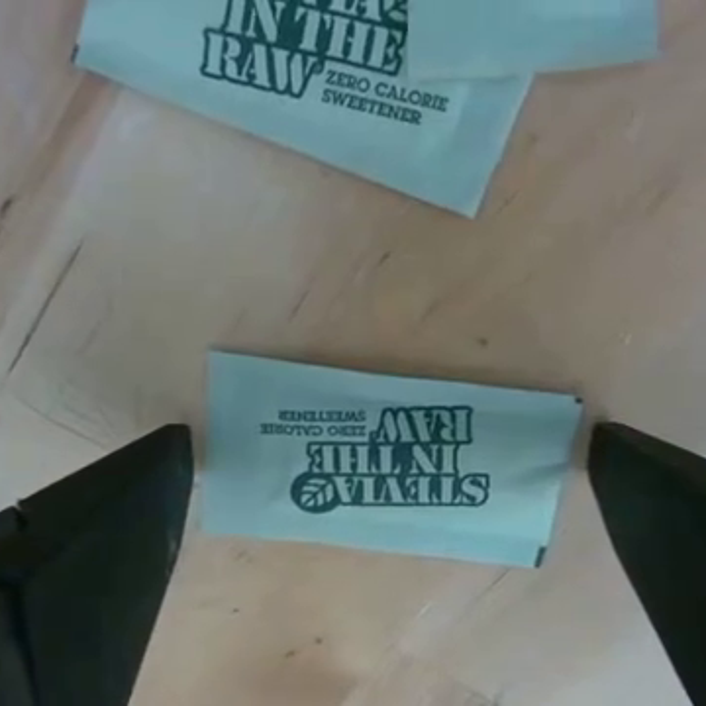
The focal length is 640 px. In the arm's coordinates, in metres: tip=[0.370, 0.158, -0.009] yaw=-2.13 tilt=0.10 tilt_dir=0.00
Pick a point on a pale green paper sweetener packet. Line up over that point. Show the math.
Pale green paper sweetener packet: pixel (365, 461)
Spot straight below the gripper: (406, 458)
Gap right in the image: about -0.007 m
Gap up in the image: about -0.001 m
Image right, in the arm's axes = (cos(yaw), sin(yaw)) = (cos(-2.13), sin(-2.13)) = (-0.531, -0.848)
Image up, in the arm's axes = (-sin(yaw), cos(yaw)) = (0.848, -0.531)
Move = gap right * image right + gap up * image up = -0.007 * (-0.531, -0.848) + (-0.001) * (0.848, -0.531) = (0.003, 0.006) m
Goal = tip + move = (0.370, 0.158) + (0.003, 0.006) = (0.373, 0.164) m
Length of the move = sqrt(0.003^2 + 0.006^2) = 0.007 m
Lined up before moving (within 0.02 m)? 0.007 < 0.02, so yes
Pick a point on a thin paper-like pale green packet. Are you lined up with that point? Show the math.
Thin paper-like pale green packet: pixel (283, 67)
Spot straight below the gripper: (406, 458)
Gap right in the image: about -0.019 m
Gap up in the image: about 0.062 m
Image right, in the arm's axes = (cos(yaw), sin(yaw)) = (cos(-2.13), sin(-2.13)) = (-0.531, -0.848)
Image up, in the arm's axes = (-sin(yaw), cos(yaw)) = (0.848, -0.531)
Move = gap right * image right + gap up * image up = -0.019 * (-0.531, -0.848) + 0.062 * (0.848, -0.531) = (0.063, -0.017) m
Goal = tip + move = (0.370, 0.158) + (0.063, -0.017) = (0.433, 0.141) m
Length of the move = sqrt(0.063^2 + (-0.017)^2) = 0.065 m
Lined up (within 0.02 m)? 0.065 >= 0.02, so no
